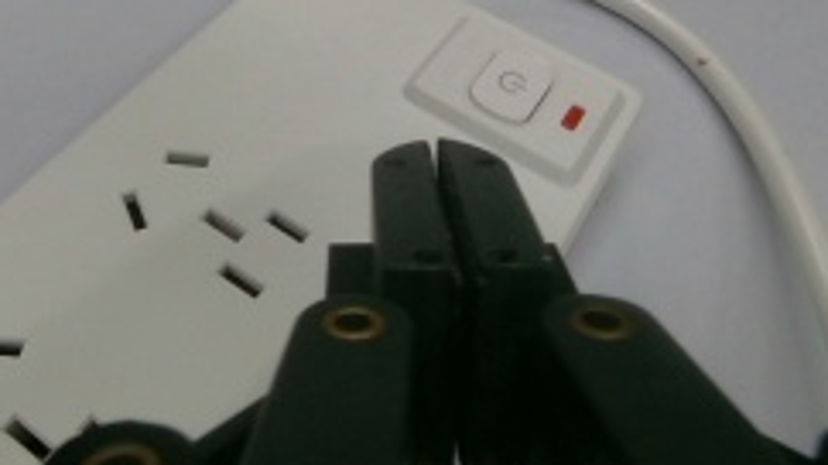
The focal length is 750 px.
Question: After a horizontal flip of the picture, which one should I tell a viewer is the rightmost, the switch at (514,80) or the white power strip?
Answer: The white power strip.

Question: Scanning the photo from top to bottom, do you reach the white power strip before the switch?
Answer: No.

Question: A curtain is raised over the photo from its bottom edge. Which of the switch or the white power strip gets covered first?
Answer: The white power strip.

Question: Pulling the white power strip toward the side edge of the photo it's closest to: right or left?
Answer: Left.

